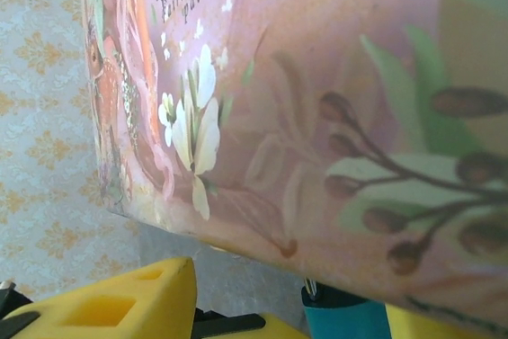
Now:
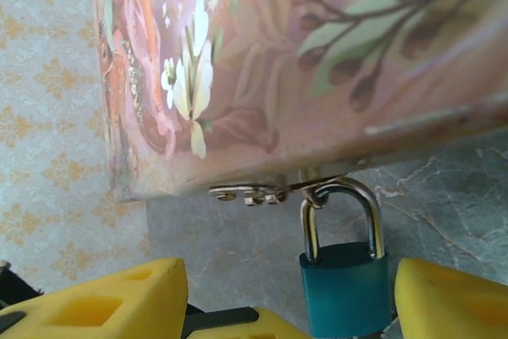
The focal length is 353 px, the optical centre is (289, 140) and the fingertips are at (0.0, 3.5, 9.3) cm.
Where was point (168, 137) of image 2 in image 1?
[166, 175]
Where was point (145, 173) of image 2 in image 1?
[139, 200]
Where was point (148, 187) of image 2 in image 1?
[143, 216]
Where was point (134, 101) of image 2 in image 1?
[127, 119]
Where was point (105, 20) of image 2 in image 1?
[95, 22]
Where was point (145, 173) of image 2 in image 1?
[139, 201]
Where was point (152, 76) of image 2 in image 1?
[148, 103]
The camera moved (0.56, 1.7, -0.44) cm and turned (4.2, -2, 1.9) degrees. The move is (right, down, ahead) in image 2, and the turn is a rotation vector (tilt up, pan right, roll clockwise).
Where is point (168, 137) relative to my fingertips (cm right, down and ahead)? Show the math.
Match in image 1: (166, 175)
Lens distortion: small
With the camera's turn undone = (166, 175) rotated by (-4.2, 2, -1.9) degrees = (180, 205)
Parallax in y = 205 - 137 = 68 px
Pixels from centre = 205 - 140 = 65 px
Depth = (focal length * move down - pixels from centre * move ahead) / parallax = (353 * 1.7 - 65 * (-0.44)) / 68 = (600.1 - (-28.6)) / 68 = 628.7 / 68 = 9.2 cm
Right of the camera = (x - centre x) * depth / focal length = (168 - 289) * 9.2 / 353 = -3.2 cm
Down from the camera = (y - centre y) * depth / focal length = (137 - 140) * 9.2 / 353 = -0.1 cm
Offset = (right, down, depth) - fingertips = (-3.2, -0.1, 9.2) - (0.0, 3.5, 9.3) = (-3.2, -3.6, -0.1) cm
Between the fingers? no
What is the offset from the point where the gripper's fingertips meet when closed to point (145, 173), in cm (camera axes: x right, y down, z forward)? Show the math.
Match in image 1: (139, 200)
Lens distortion: small
With the camera's turn undone = (139, 200) rotated by (-4.2, 2, -1.9) degrees = (154, 231)
Parallax in y = 231 - 173 = 58 px
Pixels from centre = 231 - 140 = 91 px
Depth = (focal length * move down - pixels from centre * move ahead) / parallax = (353 * 1.7 - 91 * (-0.44)) / 58 = (600.1 - (-40.04)) / 58 = 640.14 / 58 = 11.0 cm
Right of the camera = (x - centre x) * depth / focal length = (145 - 289) * 11.0 / 353 = -4.5 cm
Down from the camera = (y - centre y) * depth / focal length = (173 - 140) * 11.0 / 353 = 1.0 cm
Offset = (right, down, depth) - fingertips = (-4.5, 1.0, 11.0) - (0.0, 3.5, 9.3) = (-4.5, -2.5, 1.7) cm
Between the fingers? no
